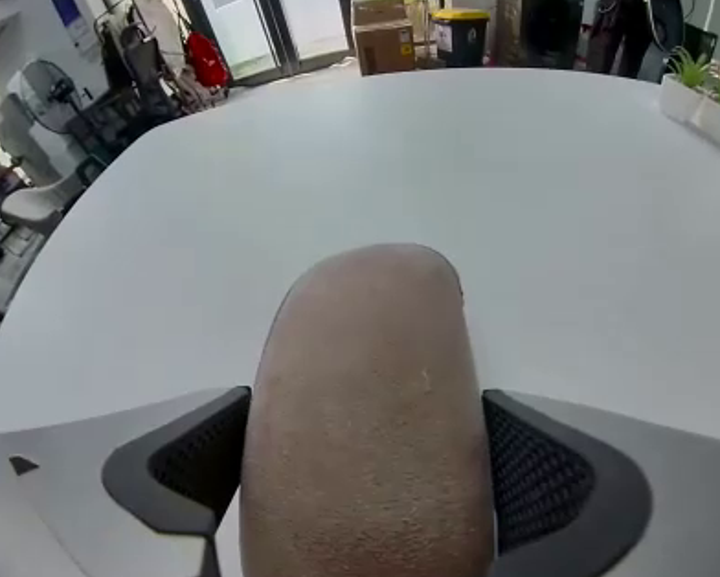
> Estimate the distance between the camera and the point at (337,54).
It's roughly 253.9 cm from the lens.
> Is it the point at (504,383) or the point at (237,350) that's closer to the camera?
The point at (504,383), I think.
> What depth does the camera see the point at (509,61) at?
Roughly 182.2 cm from the viewpoint.
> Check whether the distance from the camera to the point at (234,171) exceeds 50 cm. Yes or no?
No.
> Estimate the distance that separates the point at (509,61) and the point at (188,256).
roughly 294.7 cm
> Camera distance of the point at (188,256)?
The depth is 24.5 cm.
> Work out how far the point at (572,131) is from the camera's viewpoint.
Roughly 24.4 cm from the viewpoint.
